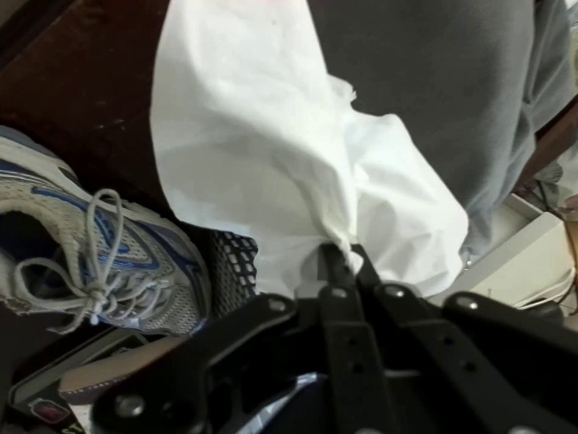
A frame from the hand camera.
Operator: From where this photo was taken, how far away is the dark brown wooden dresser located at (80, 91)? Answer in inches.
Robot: 13.3 inches.
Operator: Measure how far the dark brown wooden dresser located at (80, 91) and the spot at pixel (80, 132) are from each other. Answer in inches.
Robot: 1.3 inches.
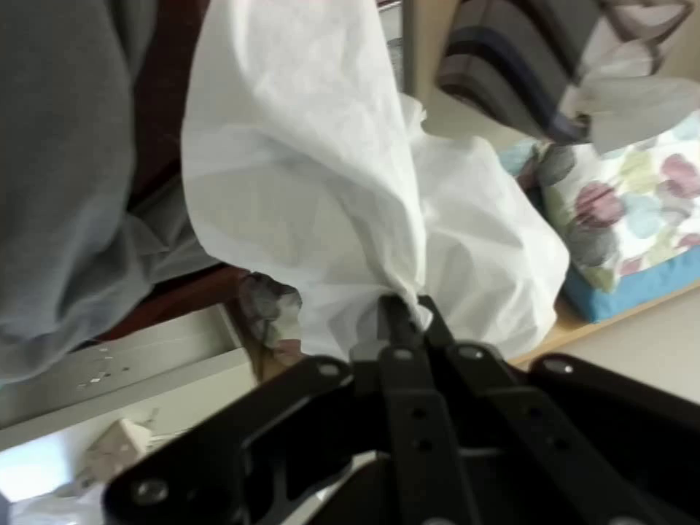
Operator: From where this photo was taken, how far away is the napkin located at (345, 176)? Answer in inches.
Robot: 6.1 inches.
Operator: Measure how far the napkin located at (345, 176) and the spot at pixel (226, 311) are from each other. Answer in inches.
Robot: 41.5 inches.
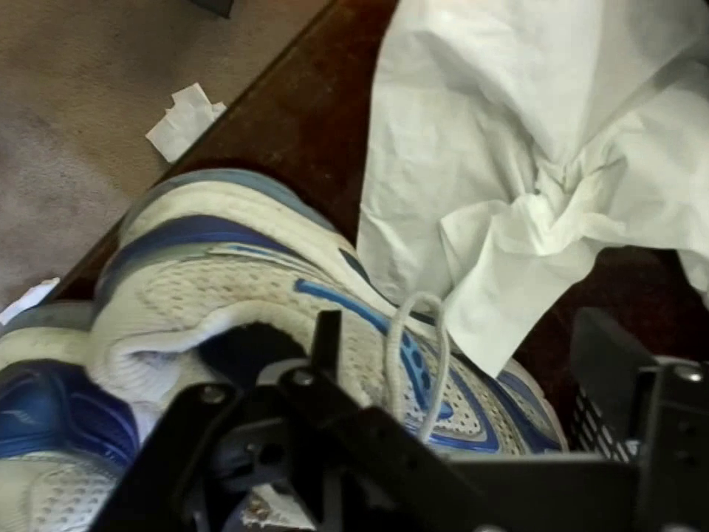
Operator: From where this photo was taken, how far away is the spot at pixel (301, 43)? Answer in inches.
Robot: 8.7 inches.
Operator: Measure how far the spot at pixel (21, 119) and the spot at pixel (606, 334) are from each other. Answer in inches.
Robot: 46.8 inches.
